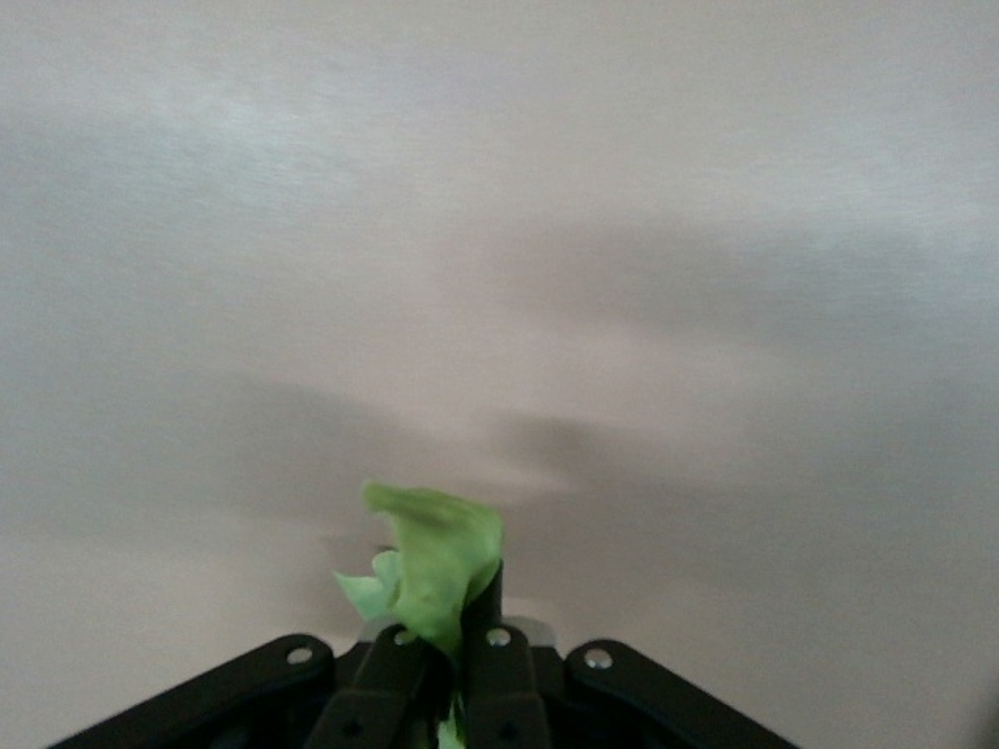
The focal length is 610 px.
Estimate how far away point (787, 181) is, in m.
0.177
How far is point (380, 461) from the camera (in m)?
0.208
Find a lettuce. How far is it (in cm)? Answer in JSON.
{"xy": [434, 559], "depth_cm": 13.1}
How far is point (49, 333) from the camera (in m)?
0.203
